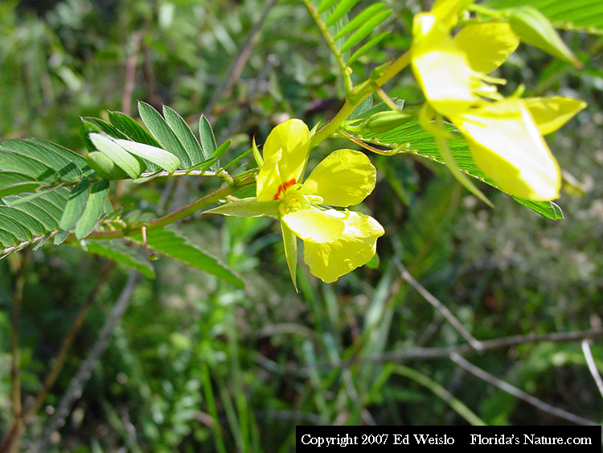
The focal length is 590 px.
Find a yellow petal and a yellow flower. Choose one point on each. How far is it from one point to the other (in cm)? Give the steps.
Yellow petal: pixel (511, 150), depth ≈ 8.4 cm
Yellow flower: pixel (310, 201), depth ≈ 11.2 cm
Gap across the image ≈ 2.9 cm
Depth gap = 11.2 - 8.4 = 2.8 cm
Straight-line distance = √(gap across the image² + depth gap²) = √(2.9² + 2.8²) = 4.0 cm
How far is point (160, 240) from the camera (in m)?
0.137
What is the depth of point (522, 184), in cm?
8.4
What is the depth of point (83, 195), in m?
0.104
